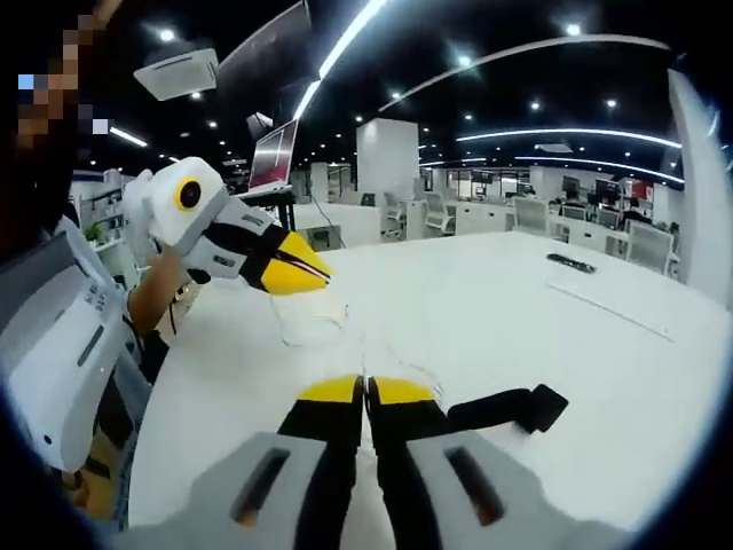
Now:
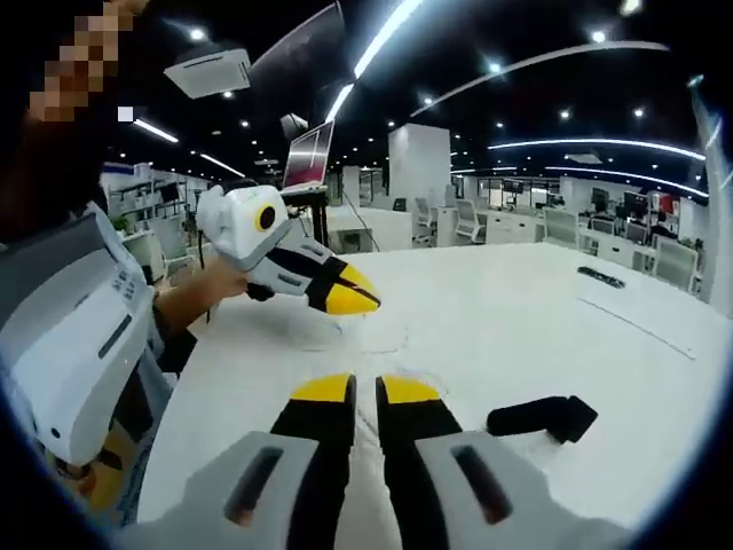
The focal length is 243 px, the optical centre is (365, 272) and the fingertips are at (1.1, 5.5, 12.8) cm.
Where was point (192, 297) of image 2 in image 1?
[151, 294]
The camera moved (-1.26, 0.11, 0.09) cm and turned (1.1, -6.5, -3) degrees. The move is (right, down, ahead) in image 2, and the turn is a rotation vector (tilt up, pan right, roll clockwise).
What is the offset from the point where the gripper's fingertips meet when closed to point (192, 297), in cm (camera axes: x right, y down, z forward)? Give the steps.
Same point in image 1: (151, 294)
Lens distortion: too large to triangulate
Depth by eye: about 25.0 cm
Right of the camera: about -21.9 cm
Down from the camera: about 3.2 cm
Offset = (right, down, depth) - fingertips = (-21.9, 3.2, 25.0) - (1.1, 5.5, 12.8) = (-23.0, -2.3, 12.2) cm
Between the fingers? no
